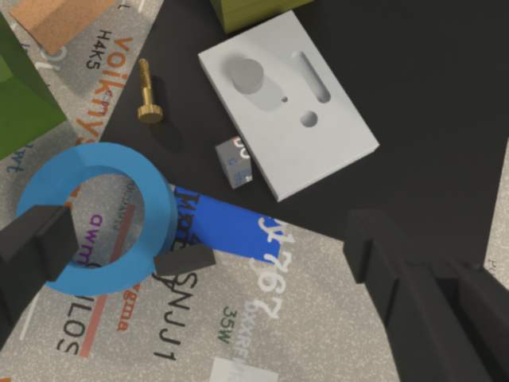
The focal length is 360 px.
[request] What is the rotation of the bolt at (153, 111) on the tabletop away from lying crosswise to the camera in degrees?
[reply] 79
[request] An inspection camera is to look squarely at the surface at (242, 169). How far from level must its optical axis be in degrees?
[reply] 0
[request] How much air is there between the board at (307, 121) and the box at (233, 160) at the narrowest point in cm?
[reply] 0.9
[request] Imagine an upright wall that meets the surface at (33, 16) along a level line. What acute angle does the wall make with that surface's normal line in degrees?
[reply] 0
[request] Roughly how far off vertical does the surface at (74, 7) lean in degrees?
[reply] 0
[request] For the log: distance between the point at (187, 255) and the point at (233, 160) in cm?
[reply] 6.7
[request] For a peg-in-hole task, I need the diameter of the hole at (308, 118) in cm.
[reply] 1.4
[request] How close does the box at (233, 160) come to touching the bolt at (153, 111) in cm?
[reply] 6.7
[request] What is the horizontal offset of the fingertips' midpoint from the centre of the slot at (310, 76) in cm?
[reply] 15.2
